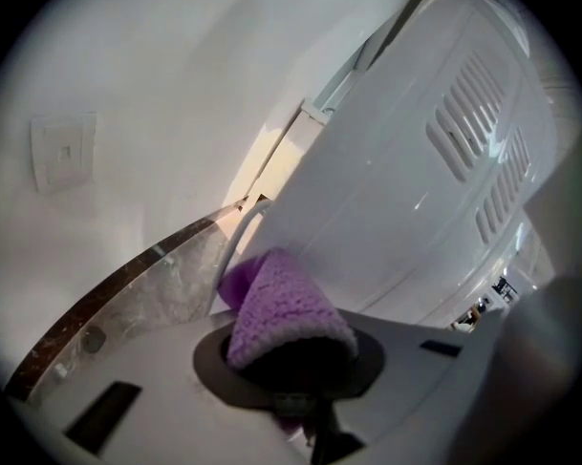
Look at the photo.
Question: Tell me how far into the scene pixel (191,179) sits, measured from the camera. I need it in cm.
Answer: It's roughly 34.1 cm from the lens.

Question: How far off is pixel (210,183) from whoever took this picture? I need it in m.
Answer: 0.450 m.

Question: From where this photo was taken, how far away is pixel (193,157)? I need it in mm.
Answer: Estimated at 292 mm.

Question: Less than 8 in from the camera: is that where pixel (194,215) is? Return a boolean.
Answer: False

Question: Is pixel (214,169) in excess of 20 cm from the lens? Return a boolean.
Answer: True

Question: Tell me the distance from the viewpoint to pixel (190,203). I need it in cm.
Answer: The camera is 40.7 cm from pixel (190,203).

